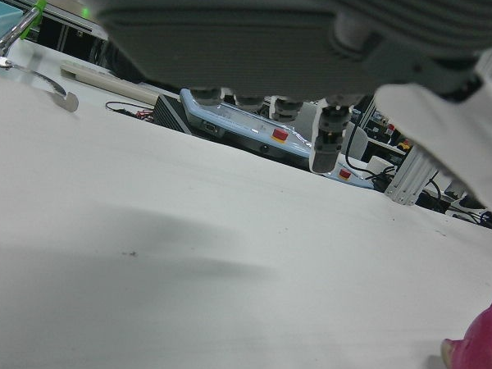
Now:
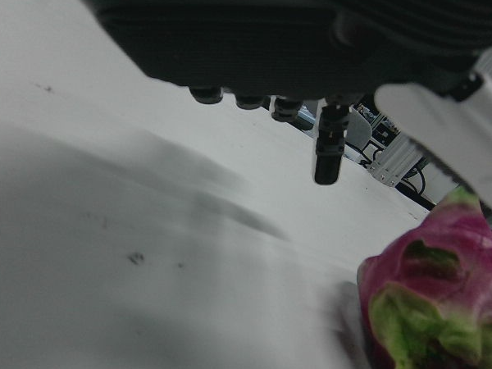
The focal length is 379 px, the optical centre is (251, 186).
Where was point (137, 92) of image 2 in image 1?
[263, 221]
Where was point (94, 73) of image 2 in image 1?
[232, 218]
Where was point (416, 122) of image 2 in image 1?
on the gripper
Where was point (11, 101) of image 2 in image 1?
[233, 301]
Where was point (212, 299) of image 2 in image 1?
out of view
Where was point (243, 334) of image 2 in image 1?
out of view
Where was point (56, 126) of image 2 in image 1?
[271, 313]
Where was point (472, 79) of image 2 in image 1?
on the gripper
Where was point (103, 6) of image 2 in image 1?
on the gripper
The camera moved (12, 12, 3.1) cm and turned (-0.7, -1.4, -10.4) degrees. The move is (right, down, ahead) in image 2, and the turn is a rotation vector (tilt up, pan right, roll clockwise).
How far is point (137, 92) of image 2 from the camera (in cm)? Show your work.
Match in image 1: (263, 221)
Lens distortion: small
Corrected for the turn = (263, 221) rotated by (0.7, 1.4, 10.4) degrees = (266, 219)
Disparity in x = 266 - 137 = 129 px
Pixels from centre = 266 - 251 = 15 px
Depth = (focal length · move right - pixels from centre · move ahead) / disparity = (379 · 12 - 15 · 3.1) / 129 = (4548 - 46.5) / 129 = 4501.5 / 129 = 34.9 cm
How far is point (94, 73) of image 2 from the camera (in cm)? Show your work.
Match in image 1: (232, 218)
Lens distortion: small
Corrected for the turn = (232, 218) rotated by (0.7, 1.4, 10.4) degrees = (236, 210)
Disparity in x = 236 - 94 = 142 px
Pixels from centre = 236 - 251 = -15 px
Depth = (focal length · move right - pixels from centre · move ahead) / disparity = (379 · 12 - (-15) · 3.1) / 142 = (4548 - (-46.5)) / 142 = 4594.5 / 142 = 32.4 cm
